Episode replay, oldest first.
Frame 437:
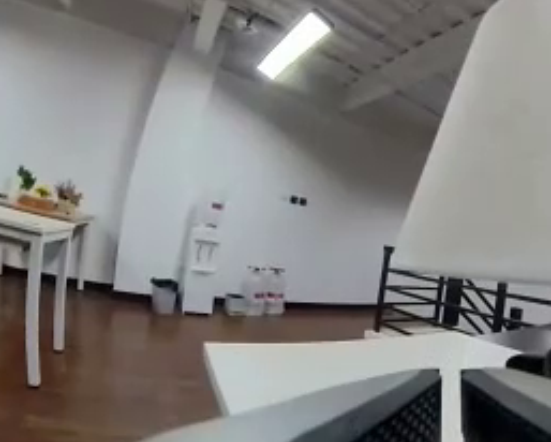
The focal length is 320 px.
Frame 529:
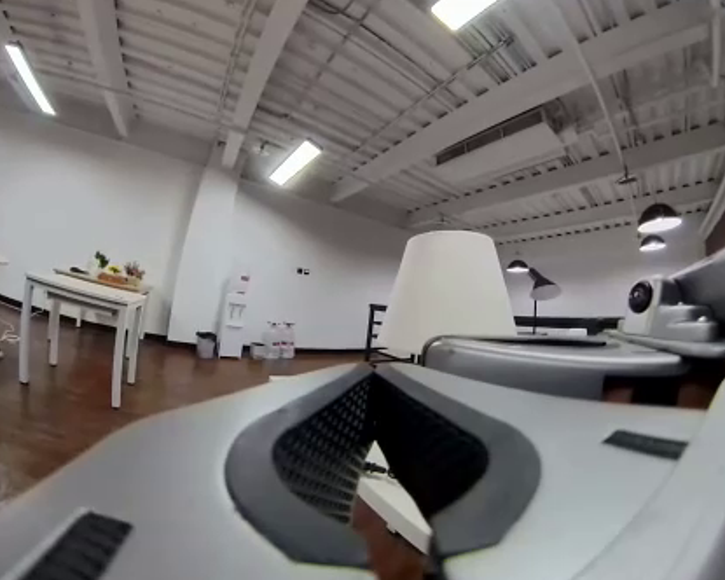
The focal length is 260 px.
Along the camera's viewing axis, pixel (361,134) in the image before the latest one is 3.94 m out.
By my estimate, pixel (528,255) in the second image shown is 4.77 m from the camera.
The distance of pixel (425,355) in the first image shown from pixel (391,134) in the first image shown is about 4.01 m.
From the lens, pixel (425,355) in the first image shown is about 0.52 m away.
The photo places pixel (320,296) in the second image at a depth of 4.06 m.
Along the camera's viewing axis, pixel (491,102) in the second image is 1.71 m out.
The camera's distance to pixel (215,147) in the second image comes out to 2.93 m.
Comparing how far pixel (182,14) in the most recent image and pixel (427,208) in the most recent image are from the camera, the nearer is pixel (182,14) in the most recent image.
